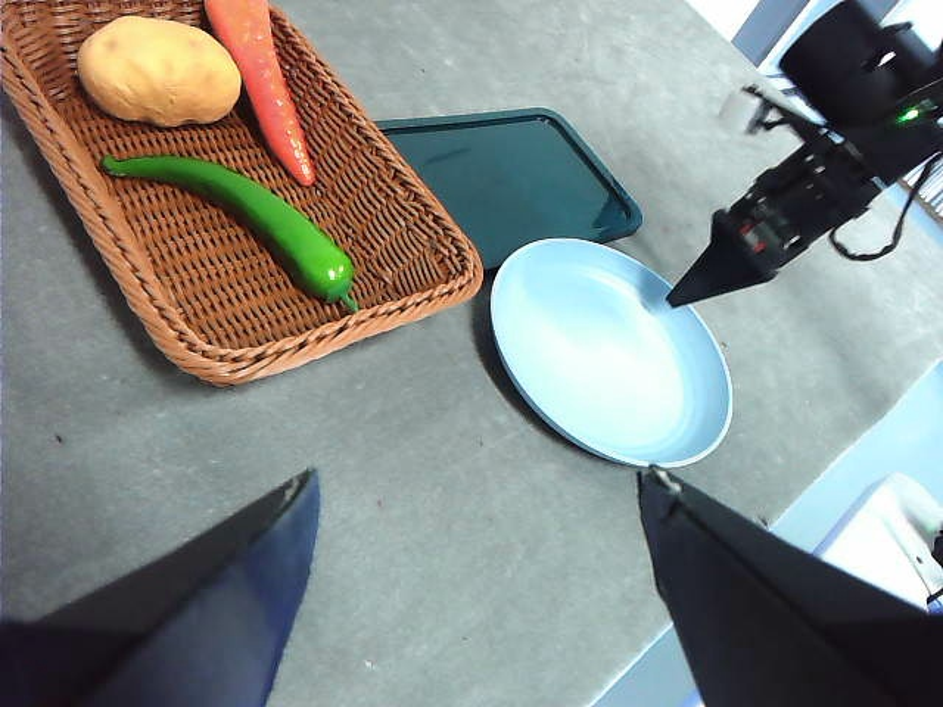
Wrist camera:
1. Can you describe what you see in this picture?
A grey surface holds a brown woven basket with a potato-like item, a long red item and a green pepper in it, next to a dark green tray and an empty light blue plate, with a black robot gripper at the upper right.
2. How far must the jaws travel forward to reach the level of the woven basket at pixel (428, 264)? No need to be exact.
~32 cm.
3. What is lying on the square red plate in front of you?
The plate is round and light blue, not square and red, and nothing is lying on it.
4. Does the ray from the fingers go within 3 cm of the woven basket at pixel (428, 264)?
No.
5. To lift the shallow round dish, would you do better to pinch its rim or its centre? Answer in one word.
Rim
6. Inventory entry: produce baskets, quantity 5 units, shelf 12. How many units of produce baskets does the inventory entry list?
5 units
